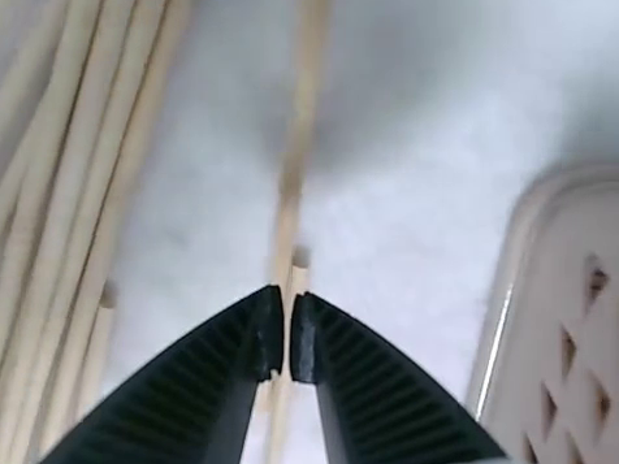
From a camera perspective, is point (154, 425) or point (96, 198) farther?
point (96, 198)

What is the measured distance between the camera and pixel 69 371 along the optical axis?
0.165m

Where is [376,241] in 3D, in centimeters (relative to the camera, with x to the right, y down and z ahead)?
(1.7, 0.2, 14.9)

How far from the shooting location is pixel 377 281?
15.3 cm

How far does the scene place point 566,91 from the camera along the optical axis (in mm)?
129

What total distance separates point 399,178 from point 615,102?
0.165 feet

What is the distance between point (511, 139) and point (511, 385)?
66mm

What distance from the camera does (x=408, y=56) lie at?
12.9 centimetres

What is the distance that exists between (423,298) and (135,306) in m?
0.077

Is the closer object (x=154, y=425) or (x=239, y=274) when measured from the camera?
(x=154, y=425)

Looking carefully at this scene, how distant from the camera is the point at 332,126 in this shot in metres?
0.137

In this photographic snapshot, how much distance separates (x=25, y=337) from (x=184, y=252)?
0.051 metres

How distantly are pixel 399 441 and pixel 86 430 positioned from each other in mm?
48

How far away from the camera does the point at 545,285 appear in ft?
0.475

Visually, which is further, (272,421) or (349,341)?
(272,421)

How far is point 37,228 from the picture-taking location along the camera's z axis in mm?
149

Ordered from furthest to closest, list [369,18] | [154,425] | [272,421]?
[272,421] > [369,18] > [154,425]

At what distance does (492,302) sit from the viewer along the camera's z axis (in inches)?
6.08

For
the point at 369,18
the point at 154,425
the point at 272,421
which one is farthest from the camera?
the point at 272,421

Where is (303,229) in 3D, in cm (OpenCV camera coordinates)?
(-0.1, -0.1, 14.8)

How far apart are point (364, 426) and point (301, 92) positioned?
0.249 ft

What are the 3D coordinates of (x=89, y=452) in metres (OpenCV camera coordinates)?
(-0.032, 0.032, 0.087)

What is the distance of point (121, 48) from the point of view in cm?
12.7
